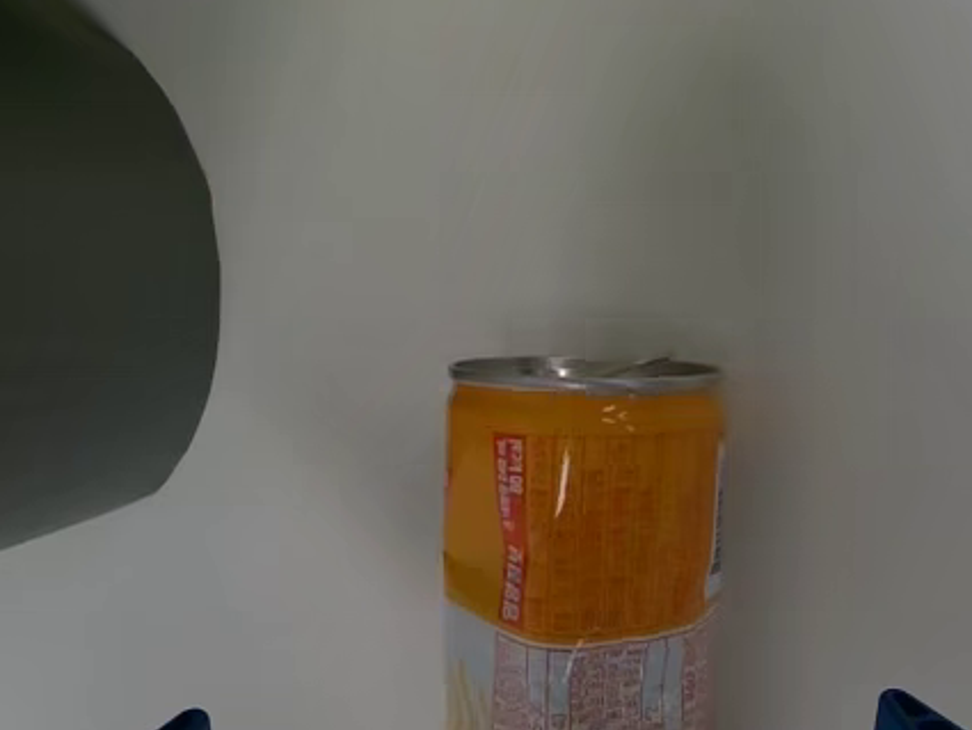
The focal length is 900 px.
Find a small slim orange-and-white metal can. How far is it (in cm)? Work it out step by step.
Location: (582, 694)
Edges: (446, 695), (707, 704)
Apparent size = √((707 - 446)² + (704 - 695)²) = 261 px
True size ≈ 5.0 cm
Distance from the camera = focal length × true size / apparent size = 900 × 5.0 / 261 = 17.2 cm
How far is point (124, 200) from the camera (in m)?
0.23
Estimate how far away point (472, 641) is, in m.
0.17
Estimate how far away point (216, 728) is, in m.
0.29
